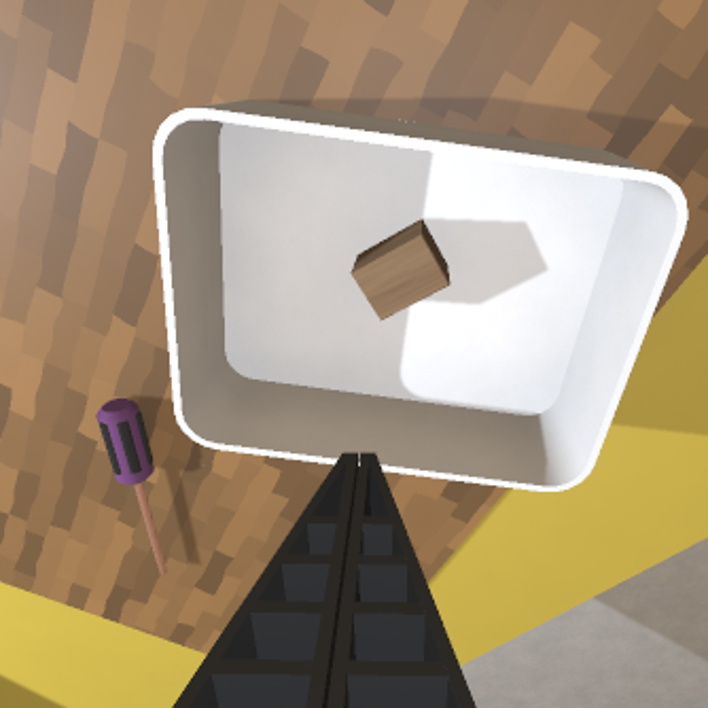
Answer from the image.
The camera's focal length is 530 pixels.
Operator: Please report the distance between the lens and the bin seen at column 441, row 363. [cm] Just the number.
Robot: 25.9
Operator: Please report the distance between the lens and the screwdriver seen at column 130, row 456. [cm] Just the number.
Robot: 28.9
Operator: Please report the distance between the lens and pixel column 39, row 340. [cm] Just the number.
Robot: 28.5
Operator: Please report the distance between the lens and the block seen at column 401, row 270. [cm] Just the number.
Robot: 21.2
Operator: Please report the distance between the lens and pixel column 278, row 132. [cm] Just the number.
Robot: 22.0
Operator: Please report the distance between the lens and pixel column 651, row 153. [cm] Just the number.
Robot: 20.7
